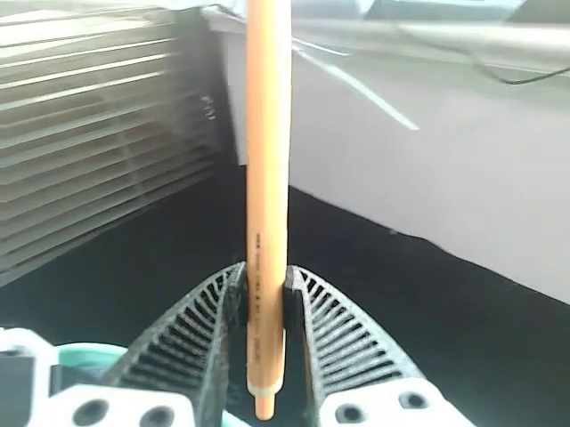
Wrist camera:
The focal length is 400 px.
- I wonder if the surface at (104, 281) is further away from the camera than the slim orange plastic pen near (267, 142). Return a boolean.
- True
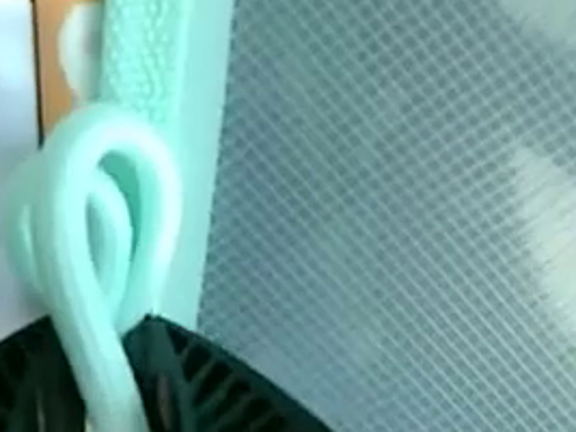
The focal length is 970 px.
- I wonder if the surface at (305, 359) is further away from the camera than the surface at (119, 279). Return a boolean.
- True
